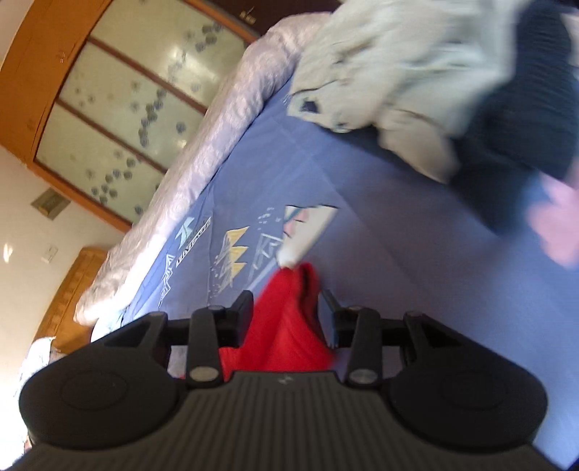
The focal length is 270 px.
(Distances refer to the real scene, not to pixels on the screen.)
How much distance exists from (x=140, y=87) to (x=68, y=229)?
1381 mm

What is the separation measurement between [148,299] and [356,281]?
797mm

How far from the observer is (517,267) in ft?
0.300

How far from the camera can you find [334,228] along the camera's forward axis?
221 millimetres

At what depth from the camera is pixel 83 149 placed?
187.8cm

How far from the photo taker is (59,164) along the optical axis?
73.49 inches

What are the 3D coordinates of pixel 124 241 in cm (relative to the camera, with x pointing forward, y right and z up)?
(169.6, -116.3, -6.2)

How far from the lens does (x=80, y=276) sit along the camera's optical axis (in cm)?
156.6

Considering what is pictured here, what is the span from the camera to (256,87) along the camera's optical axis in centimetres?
72.2

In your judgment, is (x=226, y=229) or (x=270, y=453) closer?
(x=270, y=453)

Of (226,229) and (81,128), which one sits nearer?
(226,229)

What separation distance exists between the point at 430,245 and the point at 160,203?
1310 millimetres

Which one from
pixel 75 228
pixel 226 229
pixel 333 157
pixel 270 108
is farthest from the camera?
pixel 75 228

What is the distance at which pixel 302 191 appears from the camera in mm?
305

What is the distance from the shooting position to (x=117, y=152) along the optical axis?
1995 millimetres

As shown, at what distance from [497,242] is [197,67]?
7.375 ft

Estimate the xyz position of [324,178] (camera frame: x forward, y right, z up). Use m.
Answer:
(0.278, 0.040, 0.057)

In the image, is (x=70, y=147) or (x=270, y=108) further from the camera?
(x=70, y=147)

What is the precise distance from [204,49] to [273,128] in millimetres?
1741

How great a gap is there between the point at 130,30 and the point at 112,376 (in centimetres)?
246.5

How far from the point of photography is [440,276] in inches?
4.93

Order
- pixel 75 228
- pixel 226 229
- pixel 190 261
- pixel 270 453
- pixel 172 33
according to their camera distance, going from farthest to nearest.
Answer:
pixel 75 228
pixel 172 33
pixel 190 261
pixel 226 229
pixel 270 453

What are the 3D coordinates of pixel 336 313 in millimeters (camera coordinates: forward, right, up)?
(96, 19, -30)
